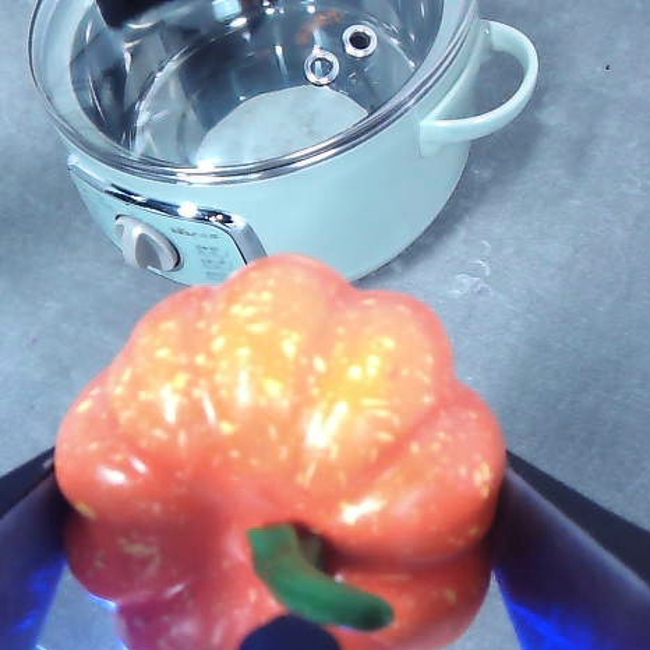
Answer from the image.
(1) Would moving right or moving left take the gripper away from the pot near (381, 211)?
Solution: Left.
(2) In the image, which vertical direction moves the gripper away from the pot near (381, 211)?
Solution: Down.
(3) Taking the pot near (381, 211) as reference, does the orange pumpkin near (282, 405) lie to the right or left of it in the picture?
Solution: Left.
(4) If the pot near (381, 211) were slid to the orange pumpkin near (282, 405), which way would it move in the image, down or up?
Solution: Down.
